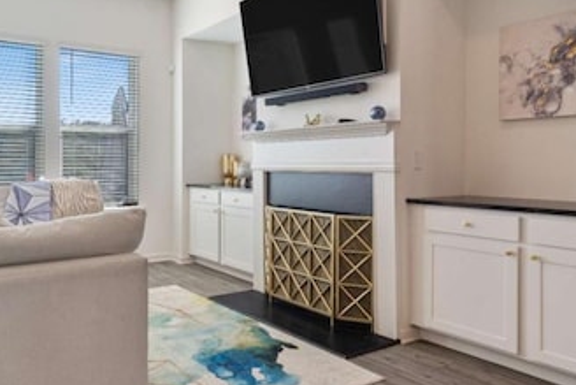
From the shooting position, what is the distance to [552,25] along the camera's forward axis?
3.13 metres

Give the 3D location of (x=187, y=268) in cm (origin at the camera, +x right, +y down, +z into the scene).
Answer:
(-109, 78, 508)

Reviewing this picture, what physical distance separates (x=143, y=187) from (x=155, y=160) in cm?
32

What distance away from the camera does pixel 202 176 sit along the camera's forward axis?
17.5 ft

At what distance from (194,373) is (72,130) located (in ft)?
10.3

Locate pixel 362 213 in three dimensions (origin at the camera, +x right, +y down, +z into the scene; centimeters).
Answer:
(47, 13, 338)

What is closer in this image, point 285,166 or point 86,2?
point 285,166

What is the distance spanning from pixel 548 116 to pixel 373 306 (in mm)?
1583

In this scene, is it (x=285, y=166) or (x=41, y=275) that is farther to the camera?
(x=285, y=166)

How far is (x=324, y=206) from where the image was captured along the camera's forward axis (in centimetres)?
364

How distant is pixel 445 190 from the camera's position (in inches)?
136

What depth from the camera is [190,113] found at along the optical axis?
519 centimetres

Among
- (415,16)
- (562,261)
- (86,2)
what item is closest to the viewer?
(562,261)

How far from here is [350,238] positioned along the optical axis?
3.39 m

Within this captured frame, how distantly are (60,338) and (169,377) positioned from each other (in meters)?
0.99

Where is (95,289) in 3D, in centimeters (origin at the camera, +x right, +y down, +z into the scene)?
(-70, 35, 171)

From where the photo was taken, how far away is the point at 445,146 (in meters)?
3.44

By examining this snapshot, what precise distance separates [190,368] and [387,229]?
4.84ft

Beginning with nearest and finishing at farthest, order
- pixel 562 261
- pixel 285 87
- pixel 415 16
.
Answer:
pixel 562 261 < pixel 415 16 < pixel 285 87

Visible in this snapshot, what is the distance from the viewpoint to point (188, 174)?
5.24 metres

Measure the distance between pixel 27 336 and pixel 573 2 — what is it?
131 inches

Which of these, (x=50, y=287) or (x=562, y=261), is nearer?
(x=50, y=287)

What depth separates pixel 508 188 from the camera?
3.40 m
